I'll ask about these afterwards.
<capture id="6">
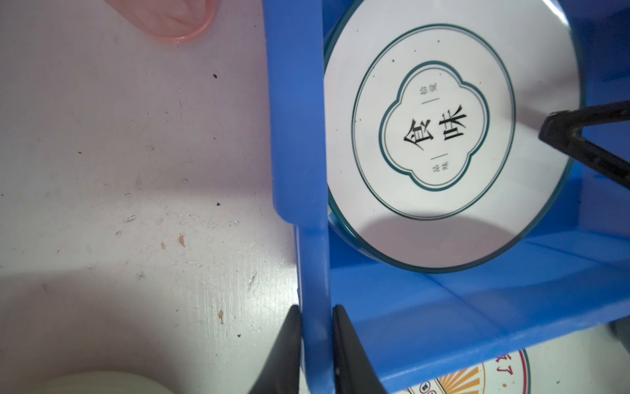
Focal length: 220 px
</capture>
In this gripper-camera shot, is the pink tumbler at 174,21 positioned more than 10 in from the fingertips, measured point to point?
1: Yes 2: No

2

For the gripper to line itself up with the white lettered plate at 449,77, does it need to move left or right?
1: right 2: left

1

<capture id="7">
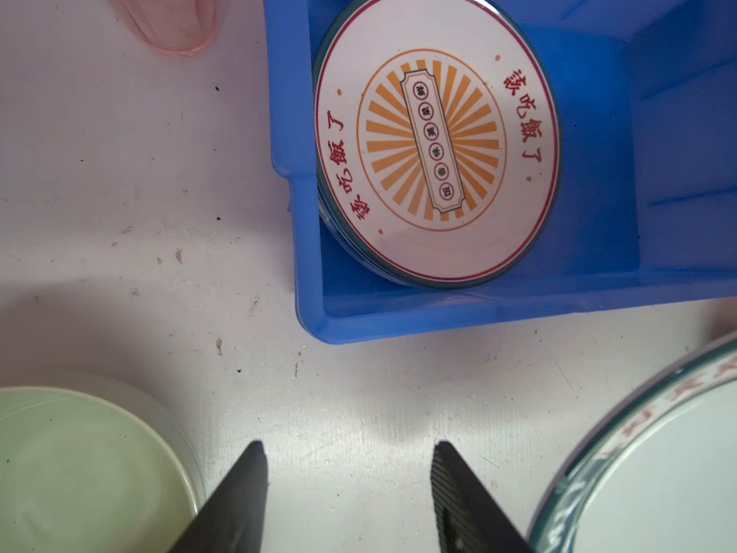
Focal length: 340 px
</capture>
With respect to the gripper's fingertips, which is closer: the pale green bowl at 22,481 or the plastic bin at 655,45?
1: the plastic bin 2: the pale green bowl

2

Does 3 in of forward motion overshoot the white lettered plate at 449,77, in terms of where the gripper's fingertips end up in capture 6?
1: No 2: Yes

1

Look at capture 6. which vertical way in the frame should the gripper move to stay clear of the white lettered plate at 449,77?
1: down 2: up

1

